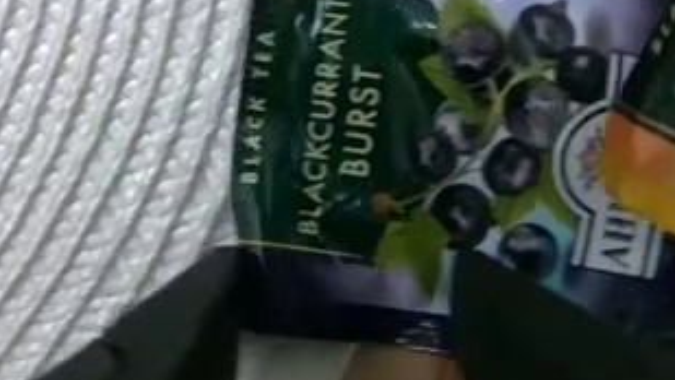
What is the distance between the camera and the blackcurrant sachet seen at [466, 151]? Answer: roughly 10.1 centimetres
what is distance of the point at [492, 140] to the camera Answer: roughly 10.1 centimetres
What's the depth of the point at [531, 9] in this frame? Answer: roughly 10.1 centimetres
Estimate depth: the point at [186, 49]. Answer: roughly 10.5 centimetres
